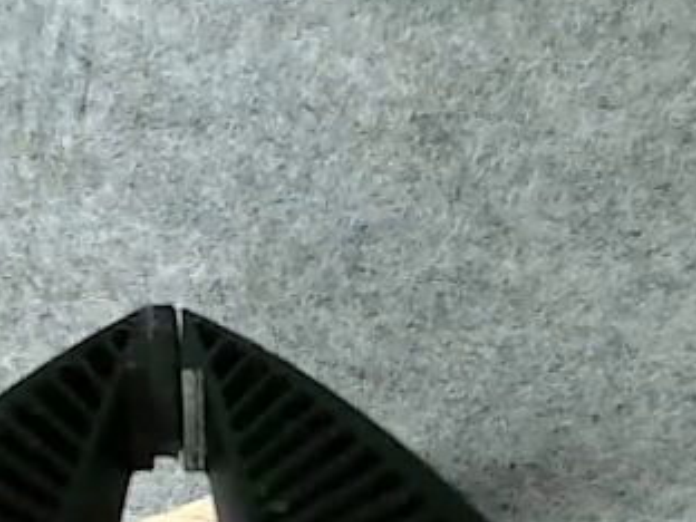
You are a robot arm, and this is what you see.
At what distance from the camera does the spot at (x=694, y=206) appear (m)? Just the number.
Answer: 0.227
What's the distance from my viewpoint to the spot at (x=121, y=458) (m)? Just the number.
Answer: 0.114
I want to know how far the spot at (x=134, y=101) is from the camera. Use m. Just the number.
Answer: 0.194
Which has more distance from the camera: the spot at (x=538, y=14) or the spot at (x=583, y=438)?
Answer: spot at (x=583, y=438)
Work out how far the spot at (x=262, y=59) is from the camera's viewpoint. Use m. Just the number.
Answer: 0.192
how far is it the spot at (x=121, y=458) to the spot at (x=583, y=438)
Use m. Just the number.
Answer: 0.174
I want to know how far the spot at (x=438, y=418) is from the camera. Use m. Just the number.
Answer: 0.256
